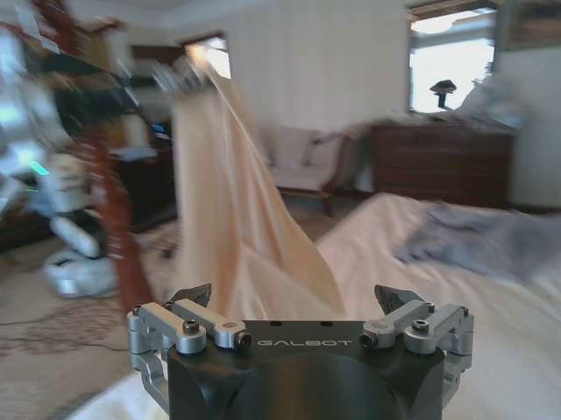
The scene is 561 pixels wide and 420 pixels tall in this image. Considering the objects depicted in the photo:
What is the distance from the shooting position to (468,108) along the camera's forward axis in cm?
272.8

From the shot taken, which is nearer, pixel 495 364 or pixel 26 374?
pixel 495 364

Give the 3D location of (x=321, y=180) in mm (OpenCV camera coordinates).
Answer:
(439, -317, 3381)

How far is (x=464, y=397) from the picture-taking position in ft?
2.093

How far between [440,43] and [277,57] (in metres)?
1.828

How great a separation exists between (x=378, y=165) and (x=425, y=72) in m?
0.960

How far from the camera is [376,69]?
3.450 meters

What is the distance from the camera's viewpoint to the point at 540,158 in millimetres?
2888

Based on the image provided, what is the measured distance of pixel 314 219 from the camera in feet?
11.183

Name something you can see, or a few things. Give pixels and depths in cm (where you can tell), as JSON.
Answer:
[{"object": "reddish-brown wooden post", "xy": [110, 210], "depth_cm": 85.8}, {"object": "lifted garment", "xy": [224, 201]}]

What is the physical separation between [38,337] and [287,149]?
2987 mm

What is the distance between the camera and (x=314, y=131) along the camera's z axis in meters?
4.031

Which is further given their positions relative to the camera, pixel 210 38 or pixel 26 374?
pixel 210 38

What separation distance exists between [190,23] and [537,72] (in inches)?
162.39

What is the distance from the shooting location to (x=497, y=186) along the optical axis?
272.1 centimetres

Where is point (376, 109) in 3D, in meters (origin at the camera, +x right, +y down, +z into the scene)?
(1.040, -1.077, 3.567)

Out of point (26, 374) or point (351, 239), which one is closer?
point (351, 239)

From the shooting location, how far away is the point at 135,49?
14.655 feet
